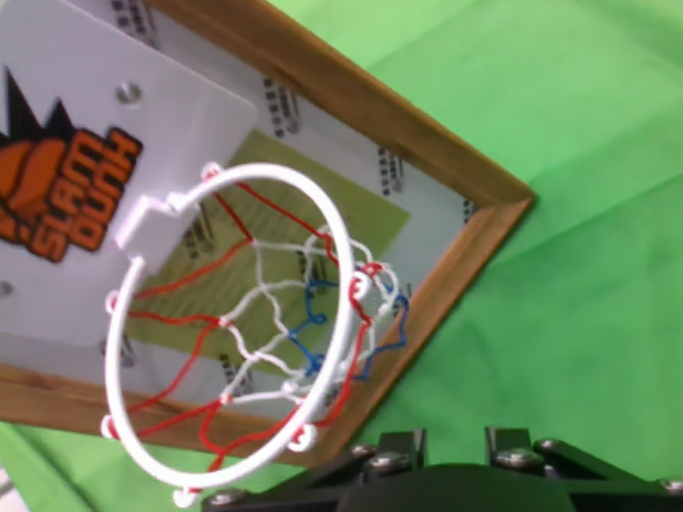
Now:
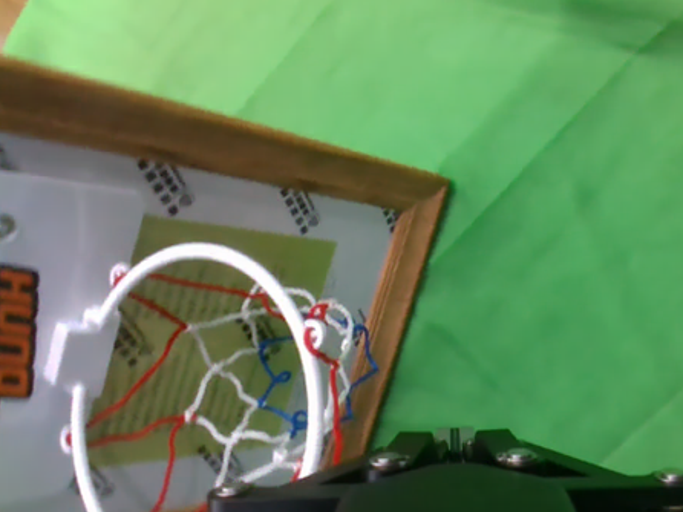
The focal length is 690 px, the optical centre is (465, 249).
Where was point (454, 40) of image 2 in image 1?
[585, 67]
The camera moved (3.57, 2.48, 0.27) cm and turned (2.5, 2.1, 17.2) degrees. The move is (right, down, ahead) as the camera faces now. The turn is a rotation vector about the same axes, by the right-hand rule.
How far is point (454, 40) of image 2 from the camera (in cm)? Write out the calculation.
Match in image 1: (585, 67)
Lens distortion: small
With the camera's turn undone = (585, 67) rotated by (-2.5, -2.1, -17.2) degrees = (505, 76)
Parallax in x = 505 - 454 = 51 px
Pixels from centre = 505 - 465 = 40 px
Depth = (focal length * move right - pixels from centre * move ahead) / parallax = (690 * 3.57 - 40 * 0.27) / 51 = (2463.3 - 10.8) / 51 = 2452.5 / 51 = 48.1 cm
